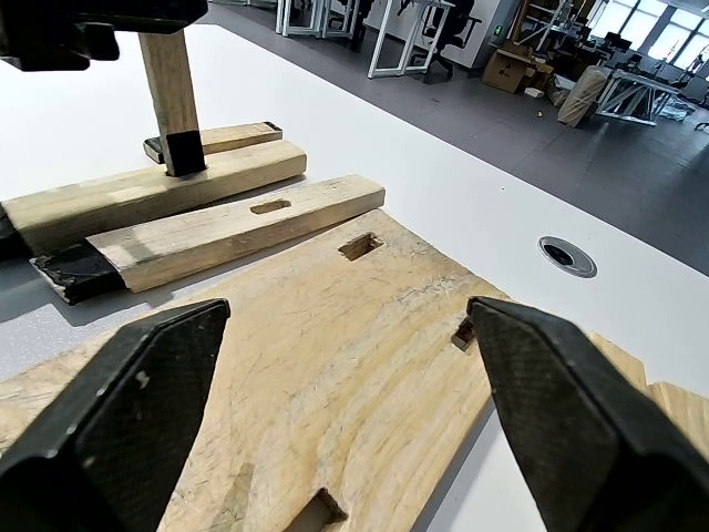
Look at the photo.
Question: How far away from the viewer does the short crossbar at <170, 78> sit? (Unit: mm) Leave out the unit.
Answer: 197

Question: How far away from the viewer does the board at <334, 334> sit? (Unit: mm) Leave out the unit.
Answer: 164

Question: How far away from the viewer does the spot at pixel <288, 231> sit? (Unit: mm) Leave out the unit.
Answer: 233

